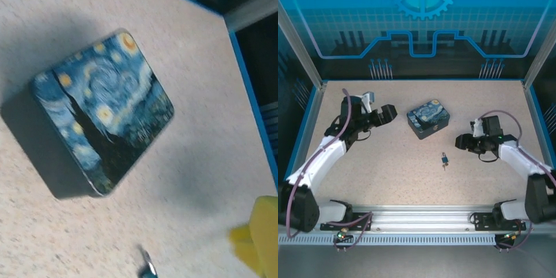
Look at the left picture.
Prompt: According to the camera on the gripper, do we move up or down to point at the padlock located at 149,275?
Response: Down.

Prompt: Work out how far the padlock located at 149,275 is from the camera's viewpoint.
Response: 0.37 meters.

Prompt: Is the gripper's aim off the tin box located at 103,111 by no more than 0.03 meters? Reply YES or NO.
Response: NO.

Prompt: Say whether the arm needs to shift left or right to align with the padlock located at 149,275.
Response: Right.

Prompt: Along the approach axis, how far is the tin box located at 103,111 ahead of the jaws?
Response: 0.21 meters.

